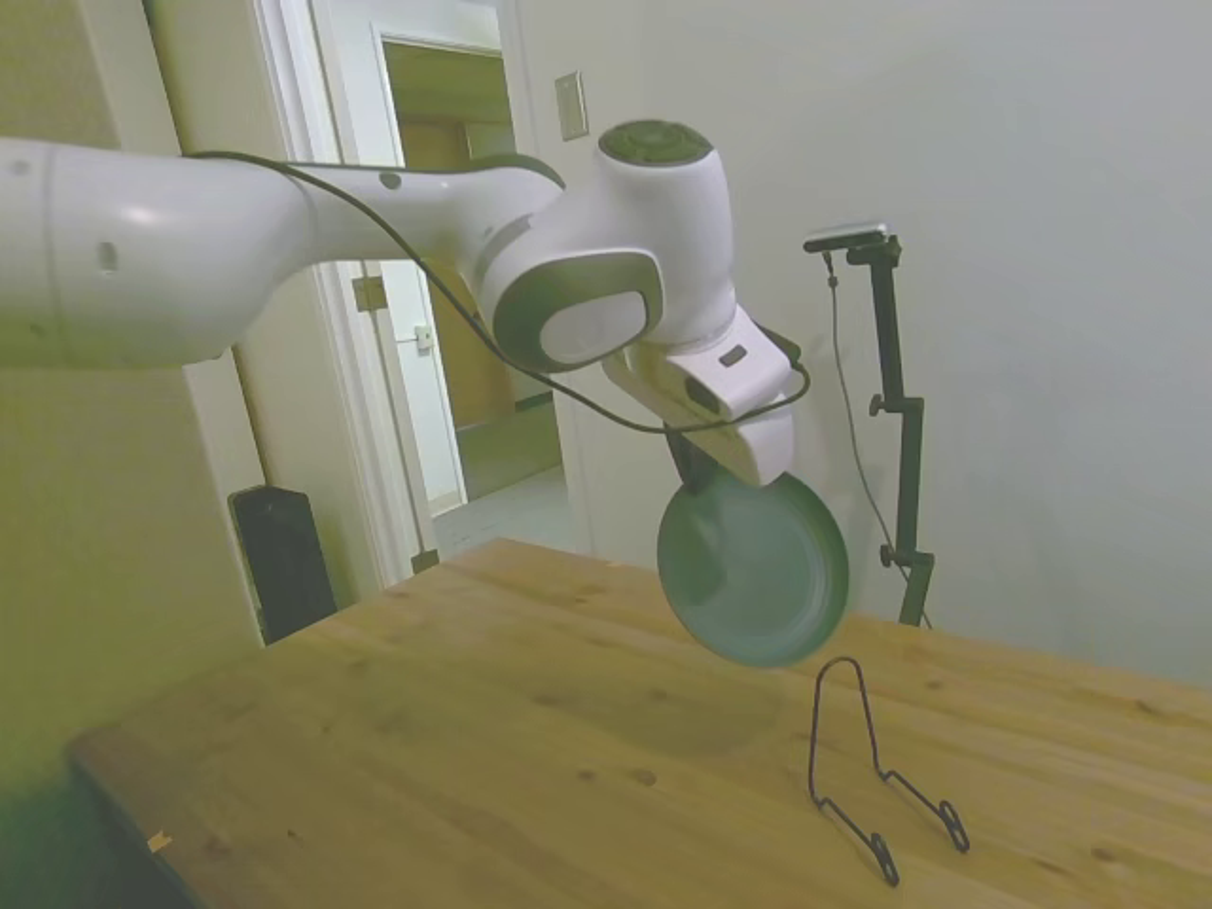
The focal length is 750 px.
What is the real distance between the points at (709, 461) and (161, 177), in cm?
45.0
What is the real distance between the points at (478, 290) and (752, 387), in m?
0.195
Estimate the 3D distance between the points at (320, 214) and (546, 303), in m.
0.156
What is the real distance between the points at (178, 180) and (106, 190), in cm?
3.3
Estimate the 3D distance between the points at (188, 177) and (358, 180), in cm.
12.1
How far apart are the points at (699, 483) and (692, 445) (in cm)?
5.7
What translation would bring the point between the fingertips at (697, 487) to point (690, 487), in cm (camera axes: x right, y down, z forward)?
-0.9, -0.1, -1.4
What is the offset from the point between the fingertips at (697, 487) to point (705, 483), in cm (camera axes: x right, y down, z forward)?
0.5, -0.4, -1.7
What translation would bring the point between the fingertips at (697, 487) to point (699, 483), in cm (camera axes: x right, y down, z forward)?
-0.2, -0.5, -2.7
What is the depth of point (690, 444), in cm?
63.9
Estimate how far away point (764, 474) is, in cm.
55.6
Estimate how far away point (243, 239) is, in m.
0.383
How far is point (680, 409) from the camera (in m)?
0.599
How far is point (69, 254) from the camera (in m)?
0.331
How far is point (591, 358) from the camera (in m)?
0.478
